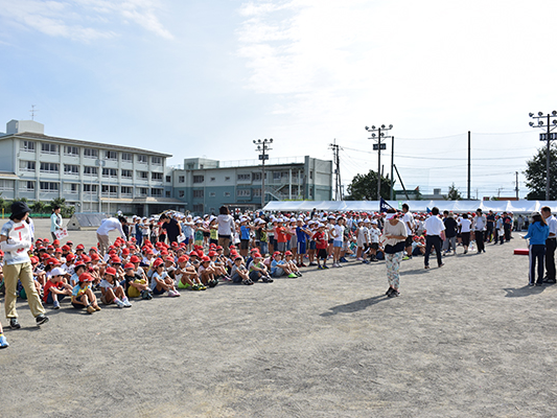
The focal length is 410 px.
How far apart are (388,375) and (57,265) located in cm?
710

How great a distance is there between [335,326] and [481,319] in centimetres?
255

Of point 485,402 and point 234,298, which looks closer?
point 485,402

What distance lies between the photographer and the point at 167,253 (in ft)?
36.2

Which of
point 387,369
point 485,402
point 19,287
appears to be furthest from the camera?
point 19,287

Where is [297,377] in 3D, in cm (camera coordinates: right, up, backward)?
(21, -187, -455)

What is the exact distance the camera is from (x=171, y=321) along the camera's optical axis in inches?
270

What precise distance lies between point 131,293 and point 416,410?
671 cm

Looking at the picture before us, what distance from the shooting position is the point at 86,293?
7601 mm

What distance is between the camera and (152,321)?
6.84 metres

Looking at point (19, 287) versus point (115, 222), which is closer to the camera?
point (19, 287)

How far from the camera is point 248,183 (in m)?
68.3

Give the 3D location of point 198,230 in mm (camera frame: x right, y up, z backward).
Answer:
(-3344, -891, -16938)

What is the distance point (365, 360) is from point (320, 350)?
62cm

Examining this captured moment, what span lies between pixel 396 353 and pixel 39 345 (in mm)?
4781

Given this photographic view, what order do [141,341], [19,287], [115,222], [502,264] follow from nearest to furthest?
[141,341], [19,287], [115,222], [502,264]

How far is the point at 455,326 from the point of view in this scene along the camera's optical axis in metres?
6.55

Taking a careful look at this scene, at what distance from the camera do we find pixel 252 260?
1151 centimetres

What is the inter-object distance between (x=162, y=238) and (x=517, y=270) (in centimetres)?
1243

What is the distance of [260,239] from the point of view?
52.2 ft

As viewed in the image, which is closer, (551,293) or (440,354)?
(440,354)

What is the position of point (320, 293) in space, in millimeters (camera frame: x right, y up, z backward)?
(942, -1906, -9315)

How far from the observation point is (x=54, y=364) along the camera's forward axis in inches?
190
